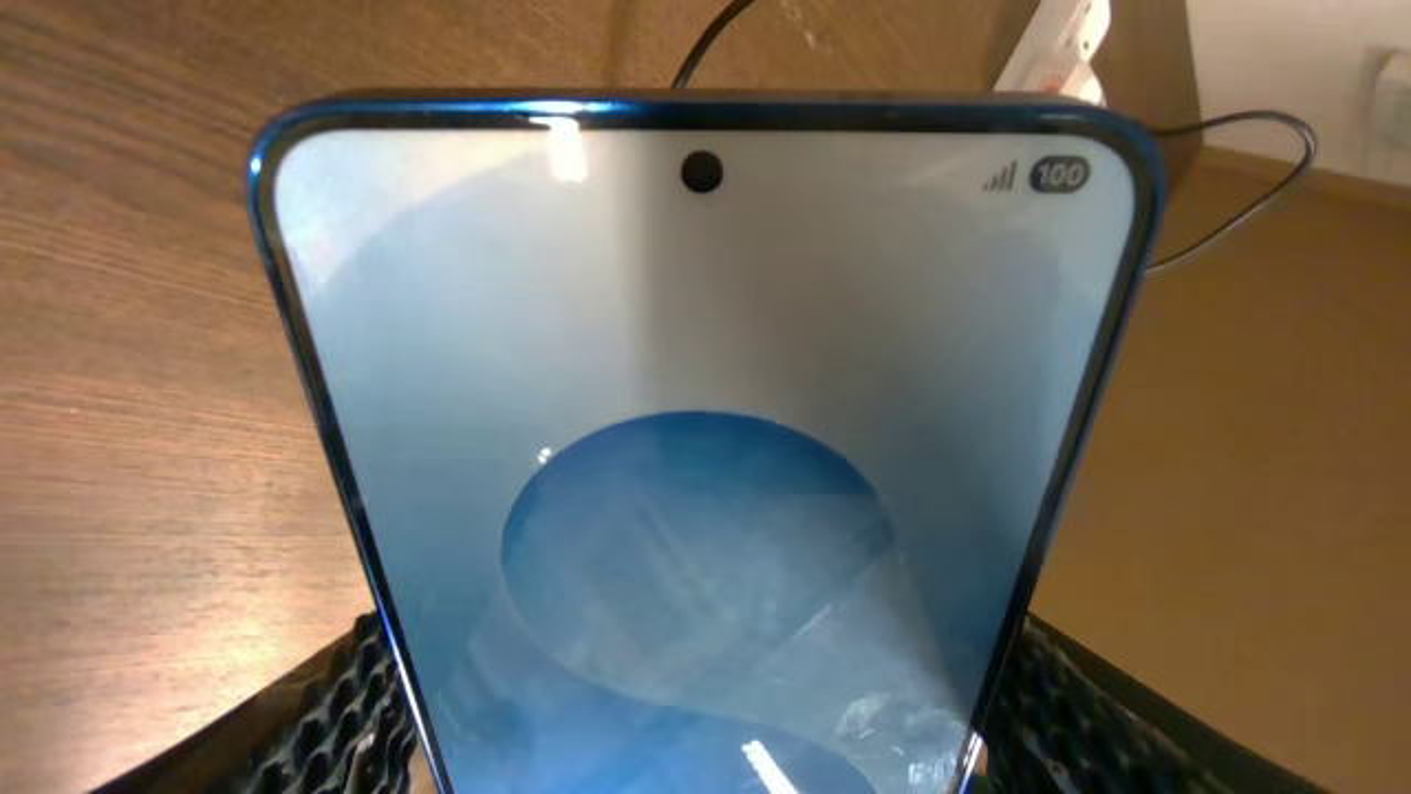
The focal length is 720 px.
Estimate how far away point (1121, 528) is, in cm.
75.5
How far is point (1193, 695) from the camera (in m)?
0.686
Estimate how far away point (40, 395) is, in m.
0.202
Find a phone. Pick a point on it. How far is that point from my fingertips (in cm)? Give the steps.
Where the fingertips would meet: pixel (699, 652), depth ≈ 9.5 cm
Phone: pixel (702, 331), depth ≈ 6.8 cm
Forward = object depth - fingertip depth = 6.8 - 9.5 = -2.7 cm
Right of the fingertips ≈ 0.1 cm
Down from the fingertips ≈ -4.0 cm
Distance = √(forward² + right² + down²) = √((-2.7)² + 0.1² + (-4.0)²) = 4.8 cm
